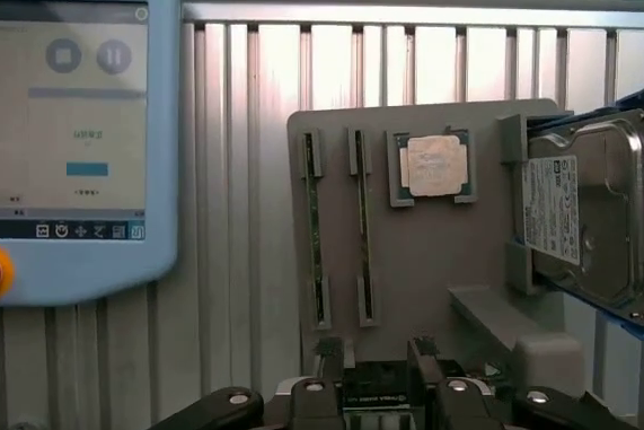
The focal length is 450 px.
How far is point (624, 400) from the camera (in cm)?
36.4
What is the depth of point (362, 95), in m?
0.343
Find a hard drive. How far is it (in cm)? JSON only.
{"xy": [605, 216], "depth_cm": 22.2}
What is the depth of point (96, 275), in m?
0.299
